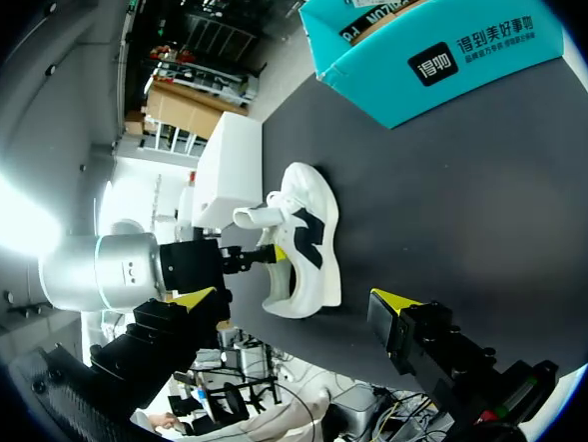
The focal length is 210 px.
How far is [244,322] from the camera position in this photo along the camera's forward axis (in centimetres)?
64.7

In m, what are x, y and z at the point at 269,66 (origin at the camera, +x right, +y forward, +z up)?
(-0.413, 2.774, 2.519)

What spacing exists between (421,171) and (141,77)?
5.57 meters

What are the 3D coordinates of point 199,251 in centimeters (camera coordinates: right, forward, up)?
(-11.5, 23.7, -3.7)

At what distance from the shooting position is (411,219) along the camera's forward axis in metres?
0.26

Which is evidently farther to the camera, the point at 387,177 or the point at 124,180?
the point at 124,180

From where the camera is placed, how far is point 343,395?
824 mm

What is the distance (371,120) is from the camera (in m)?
0.32

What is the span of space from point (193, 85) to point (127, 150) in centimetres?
272.9

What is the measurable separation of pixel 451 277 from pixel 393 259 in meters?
0.09

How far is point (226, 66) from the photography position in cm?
281.2

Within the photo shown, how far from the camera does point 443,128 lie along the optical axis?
8.55 inches

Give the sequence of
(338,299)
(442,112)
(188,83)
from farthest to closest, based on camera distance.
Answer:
1. (188,83)
2. (338,299)
3. (442,112)

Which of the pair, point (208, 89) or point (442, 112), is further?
point (208, 89)

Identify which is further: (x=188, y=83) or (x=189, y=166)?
(x=189, y=166)

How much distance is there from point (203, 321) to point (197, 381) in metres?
2.34

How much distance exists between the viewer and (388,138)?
0.29 metres

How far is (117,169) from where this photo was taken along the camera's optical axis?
3.58m

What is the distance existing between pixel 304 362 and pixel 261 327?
4.051 feet

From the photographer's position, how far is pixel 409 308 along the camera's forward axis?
73mm

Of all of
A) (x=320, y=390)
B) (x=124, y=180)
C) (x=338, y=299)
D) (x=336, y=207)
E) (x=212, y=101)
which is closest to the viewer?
(x=338, y=299)

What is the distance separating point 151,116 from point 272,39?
8.717 ft

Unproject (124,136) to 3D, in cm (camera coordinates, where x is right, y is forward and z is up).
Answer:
(-421.7, 366.6, 206.9)
